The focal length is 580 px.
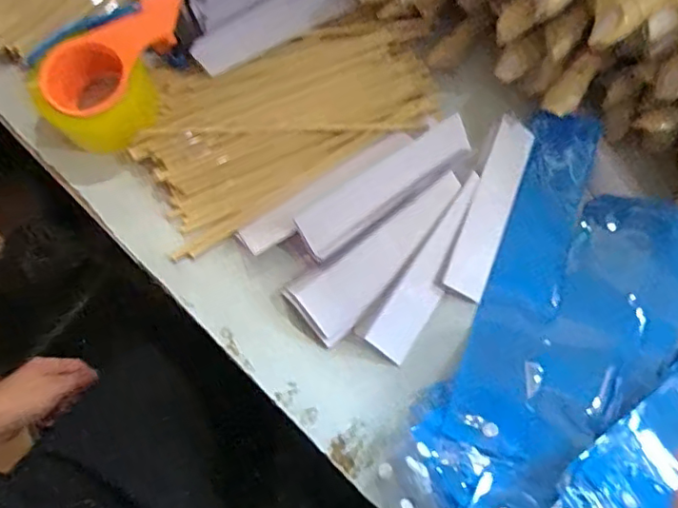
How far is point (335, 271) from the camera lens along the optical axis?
51.6cm

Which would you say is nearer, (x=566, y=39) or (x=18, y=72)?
(x=566, y=39)

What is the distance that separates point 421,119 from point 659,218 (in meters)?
0.243

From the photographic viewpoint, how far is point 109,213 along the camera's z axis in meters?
0.557

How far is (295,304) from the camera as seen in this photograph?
0.509 metres

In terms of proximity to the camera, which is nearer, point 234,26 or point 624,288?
point 624,288

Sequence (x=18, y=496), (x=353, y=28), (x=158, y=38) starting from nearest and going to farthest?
(x=18, y=496)
(x=158, y=38)
(x=353, y=28)

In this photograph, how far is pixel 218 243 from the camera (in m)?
0.538

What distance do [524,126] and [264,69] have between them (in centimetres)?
26.7

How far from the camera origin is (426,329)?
0.513 m

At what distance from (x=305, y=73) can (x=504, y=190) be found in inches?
9.06

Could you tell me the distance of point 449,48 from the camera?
1.961 ft

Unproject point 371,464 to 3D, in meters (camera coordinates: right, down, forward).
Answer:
(0.027, 0.173, 0.474)

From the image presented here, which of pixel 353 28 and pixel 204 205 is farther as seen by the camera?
pixel 353 28

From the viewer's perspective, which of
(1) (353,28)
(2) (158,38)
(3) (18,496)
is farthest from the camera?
(1) (353,28)

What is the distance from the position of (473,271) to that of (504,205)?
76mm

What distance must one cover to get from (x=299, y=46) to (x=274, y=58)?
30mm

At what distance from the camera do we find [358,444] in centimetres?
48.1

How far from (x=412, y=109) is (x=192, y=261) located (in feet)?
0.864

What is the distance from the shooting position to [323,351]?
0.508m

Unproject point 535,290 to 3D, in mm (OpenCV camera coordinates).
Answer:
(181, 34, 531)

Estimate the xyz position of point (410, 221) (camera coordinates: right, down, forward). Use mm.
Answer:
(66, -30, 528)

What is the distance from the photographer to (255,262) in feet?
1.757
